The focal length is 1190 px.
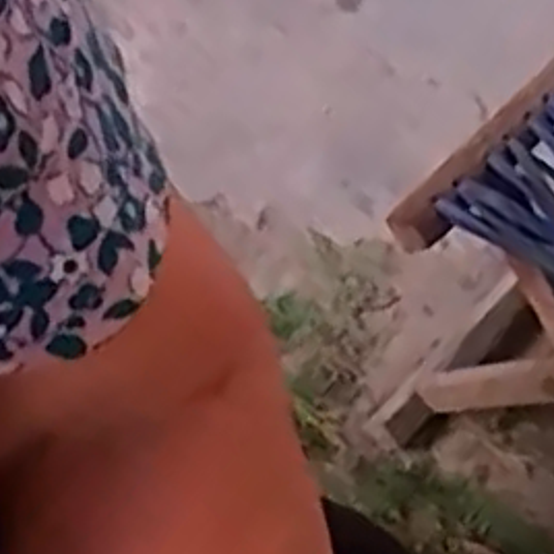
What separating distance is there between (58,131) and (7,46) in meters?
0.02

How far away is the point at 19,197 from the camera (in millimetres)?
244

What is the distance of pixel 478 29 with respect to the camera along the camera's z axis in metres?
1.10

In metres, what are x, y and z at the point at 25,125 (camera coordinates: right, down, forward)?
(-0.050, -0.030, 0.241)

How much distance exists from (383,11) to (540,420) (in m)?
0.45

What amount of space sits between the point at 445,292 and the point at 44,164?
739 mm

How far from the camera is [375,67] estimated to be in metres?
1.10

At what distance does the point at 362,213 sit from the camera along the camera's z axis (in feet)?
3.30

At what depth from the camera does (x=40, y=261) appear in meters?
0.25

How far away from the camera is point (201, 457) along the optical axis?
11.32 inches

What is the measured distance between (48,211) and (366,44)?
0.90 meters

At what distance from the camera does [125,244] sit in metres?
0.27

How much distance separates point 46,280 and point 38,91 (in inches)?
1.52

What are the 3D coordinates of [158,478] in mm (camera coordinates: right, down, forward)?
(-28, 48, 282)

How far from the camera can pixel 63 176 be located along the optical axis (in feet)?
0.82

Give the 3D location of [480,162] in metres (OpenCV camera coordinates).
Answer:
(0.122, -0.068, 0.714)

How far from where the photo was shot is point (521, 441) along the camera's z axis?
2.862 ft
